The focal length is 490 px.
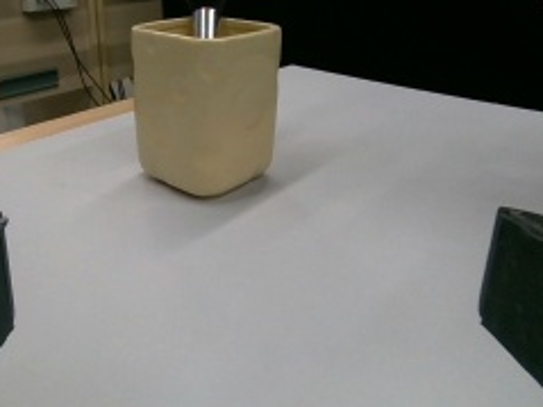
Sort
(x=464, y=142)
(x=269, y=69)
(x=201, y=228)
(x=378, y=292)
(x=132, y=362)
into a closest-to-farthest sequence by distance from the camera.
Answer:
1. (x=132, y=362)
2. (x=378, y=292)
3. (x=201, y=228)
4. (x=269, y=69)
5. (x=464, y=142)

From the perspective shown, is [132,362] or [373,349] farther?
[373,349]

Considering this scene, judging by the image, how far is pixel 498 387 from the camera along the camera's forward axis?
8.55 inches

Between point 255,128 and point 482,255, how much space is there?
159 millimetres

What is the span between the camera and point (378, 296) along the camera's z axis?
0.264m

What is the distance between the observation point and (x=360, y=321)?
0.245 metres

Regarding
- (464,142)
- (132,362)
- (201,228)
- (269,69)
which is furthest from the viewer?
(464,142)

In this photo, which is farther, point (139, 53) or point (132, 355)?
point (139, 53)

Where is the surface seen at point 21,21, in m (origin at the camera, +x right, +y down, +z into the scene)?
(-0.733, -0.538, 1.343)

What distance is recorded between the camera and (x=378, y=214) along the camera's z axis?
34.3 cm

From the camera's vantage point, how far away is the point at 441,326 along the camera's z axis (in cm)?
24.8

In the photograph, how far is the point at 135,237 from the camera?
29.4cm

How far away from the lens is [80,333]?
0.218 meters

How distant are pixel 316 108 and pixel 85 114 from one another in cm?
26.6

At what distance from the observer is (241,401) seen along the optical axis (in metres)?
0.196

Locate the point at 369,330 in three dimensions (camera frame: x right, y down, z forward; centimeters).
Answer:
(4.4, 5.9, 24.0)

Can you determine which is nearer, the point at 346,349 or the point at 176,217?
the point at 346,349

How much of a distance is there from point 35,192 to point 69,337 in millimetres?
161

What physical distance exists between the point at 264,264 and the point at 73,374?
0.120m

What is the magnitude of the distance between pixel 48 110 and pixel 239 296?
5.134ft

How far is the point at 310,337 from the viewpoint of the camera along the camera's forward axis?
0.232m

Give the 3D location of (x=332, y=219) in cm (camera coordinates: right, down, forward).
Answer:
(3.9, 1.0, 33.4)

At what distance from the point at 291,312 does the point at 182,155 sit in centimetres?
13.3
